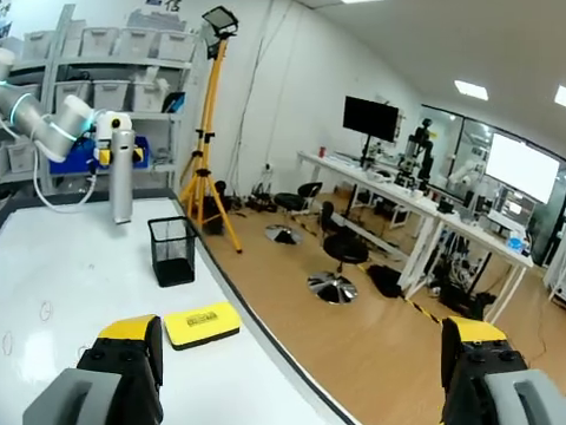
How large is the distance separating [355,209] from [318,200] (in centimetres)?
57.2

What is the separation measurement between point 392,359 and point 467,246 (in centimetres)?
186.9

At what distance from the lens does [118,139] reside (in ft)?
1.249

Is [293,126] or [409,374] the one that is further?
[293,126]

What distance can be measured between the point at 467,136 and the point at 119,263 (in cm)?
603.3

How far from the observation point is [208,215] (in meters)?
2.159

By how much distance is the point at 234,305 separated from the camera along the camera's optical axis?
39.6 cm

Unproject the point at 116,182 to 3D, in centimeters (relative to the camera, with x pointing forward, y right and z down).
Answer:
(40.6, -32.9, -5.8)

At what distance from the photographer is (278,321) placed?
1372 mm

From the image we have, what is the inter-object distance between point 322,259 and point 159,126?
193.4 centimetres

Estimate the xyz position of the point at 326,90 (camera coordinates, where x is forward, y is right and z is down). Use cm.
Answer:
(316.6, 58.0, -172.0)

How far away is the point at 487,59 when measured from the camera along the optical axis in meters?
1.950

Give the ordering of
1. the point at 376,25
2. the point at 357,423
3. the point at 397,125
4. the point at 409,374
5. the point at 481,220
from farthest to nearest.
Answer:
1. the point at 376,25
2. the point at 397,125
3. the point at 481,220
4. the point at 409,374
5. the point at 357,423

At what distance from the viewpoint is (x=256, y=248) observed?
2.089 m

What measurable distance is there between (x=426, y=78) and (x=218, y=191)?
4.374m

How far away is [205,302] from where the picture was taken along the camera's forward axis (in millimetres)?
386

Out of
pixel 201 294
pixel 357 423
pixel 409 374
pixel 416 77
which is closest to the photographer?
pixel 357 423

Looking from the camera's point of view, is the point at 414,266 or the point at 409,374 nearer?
the point at 409,374

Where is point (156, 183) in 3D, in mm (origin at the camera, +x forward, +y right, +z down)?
(2105, -1190, -268)

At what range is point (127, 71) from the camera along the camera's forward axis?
4.429ft

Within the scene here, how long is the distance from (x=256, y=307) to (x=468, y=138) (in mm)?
5496

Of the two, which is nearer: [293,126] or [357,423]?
[357,423]

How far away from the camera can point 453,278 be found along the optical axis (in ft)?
6.813
